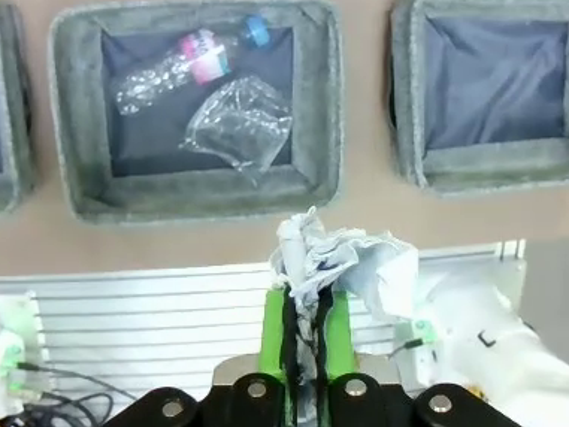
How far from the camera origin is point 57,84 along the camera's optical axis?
0.476 meters

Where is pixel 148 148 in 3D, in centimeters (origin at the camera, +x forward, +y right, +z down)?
(58.6, -15.1, -7.1)

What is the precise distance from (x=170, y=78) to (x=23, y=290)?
464mm

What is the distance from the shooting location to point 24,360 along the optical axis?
2.624 ft

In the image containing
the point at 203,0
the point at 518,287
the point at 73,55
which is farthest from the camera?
the point at 518,287

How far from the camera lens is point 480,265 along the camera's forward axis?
0.877 metres

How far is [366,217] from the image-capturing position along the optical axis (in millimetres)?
660

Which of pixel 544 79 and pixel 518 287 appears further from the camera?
pixel 518 287

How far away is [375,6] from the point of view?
1.883 ft

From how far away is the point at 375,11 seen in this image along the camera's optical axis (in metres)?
0.576

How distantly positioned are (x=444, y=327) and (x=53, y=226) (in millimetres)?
590

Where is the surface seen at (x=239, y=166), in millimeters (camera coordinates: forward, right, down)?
(597, -49, -52)

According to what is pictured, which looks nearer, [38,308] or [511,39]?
[511,39]

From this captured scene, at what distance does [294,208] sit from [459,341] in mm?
386

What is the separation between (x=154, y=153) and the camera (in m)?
0.589

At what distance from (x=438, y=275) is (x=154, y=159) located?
514 millimetres

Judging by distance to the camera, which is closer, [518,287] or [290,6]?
[290,6]

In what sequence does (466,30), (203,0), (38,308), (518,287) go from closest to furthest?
(203,0) → (466,30) → (38,308) → (518,287)

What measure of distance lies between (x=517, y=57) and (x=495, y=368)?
41.5cm

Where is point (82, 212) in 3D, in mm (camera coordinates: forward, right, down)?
(534, -208, 1)

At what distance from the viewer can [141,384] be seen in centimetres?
85.3

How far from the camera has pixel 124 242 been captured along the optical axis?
2.051 feet

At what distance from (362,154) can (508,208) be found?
0.227 meters
